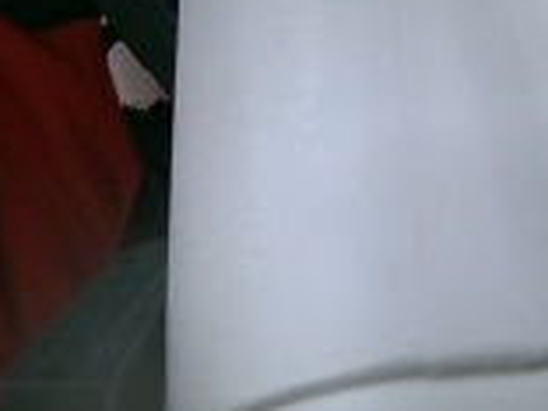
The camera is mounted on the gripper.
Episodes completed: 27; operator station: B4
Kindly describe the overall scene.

The view is blurry and is mostly filled by a plain, pale surface, with a grey line curving across its lower part. To the left is a darker area containing something red, a greyish-green region below it and a small whitish patch near the top.

Judging from the image, how far is the point at (265,86) from the point at (475,216)? (Unit: cm) Return JSON.

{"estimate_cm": 2.3}

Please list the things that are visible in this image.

A large pale surface with a dark curved line, a red item, a greyish-green area and a small whitish patch are visible.

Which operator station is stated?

Station B4.

How far is the point at (475,216) from where the picture was taken? (Unit: cm) Return JSON.

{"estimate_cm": 5.5}

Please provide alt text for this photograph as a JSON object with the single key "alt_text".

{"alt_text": "A blurry close view of a pale, flat surface with a curved grey line near the bottom, beside a dark area containing something red."}

